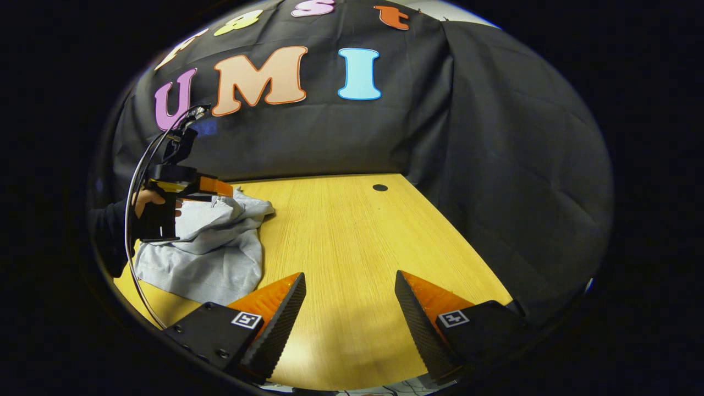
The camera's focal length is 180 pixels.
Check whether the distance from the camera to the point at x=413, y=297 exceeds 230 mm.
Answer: Nope.
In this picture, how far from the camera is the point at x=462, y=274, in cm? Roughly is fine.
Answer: Estimated at 27 cm.
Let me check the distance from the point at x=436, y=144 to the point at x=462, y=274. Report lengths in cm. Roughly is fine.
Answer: Straight line: 65 cm.
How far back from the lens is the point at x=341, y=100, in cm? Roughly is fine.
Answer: The camera is 54 cm from the point at x=341, y=100.
